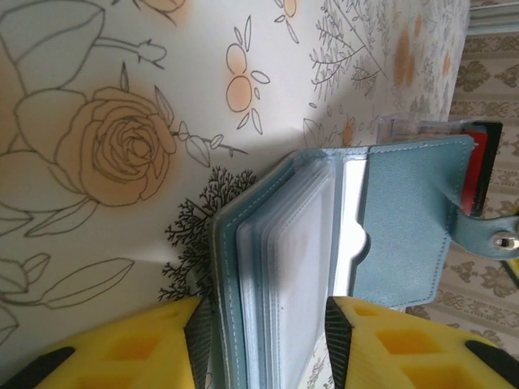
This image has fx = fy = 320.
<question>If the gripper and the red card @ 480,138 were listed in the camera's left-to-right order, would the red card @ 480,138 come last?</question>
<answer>yes</answer>
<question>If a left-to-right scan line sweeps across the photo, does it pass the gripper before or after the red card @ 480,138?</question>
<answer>before</answer>
